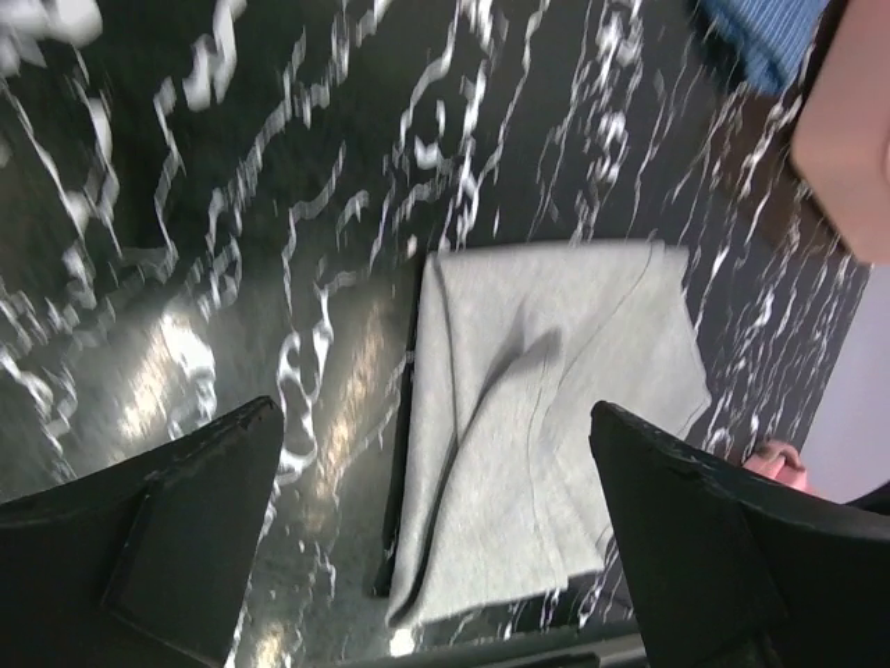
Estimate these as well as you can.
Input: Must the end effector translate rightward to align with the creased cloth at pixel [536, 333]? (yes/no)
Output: Yes
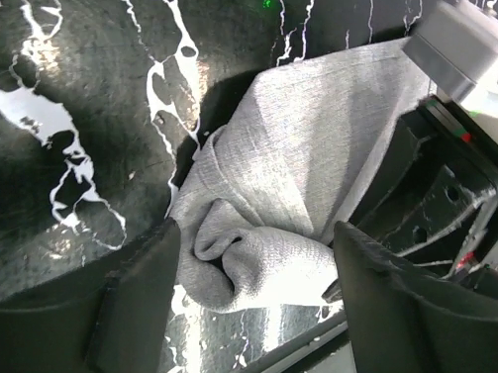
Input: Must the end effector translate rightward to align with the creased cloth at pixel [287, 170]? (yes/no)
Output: Yes
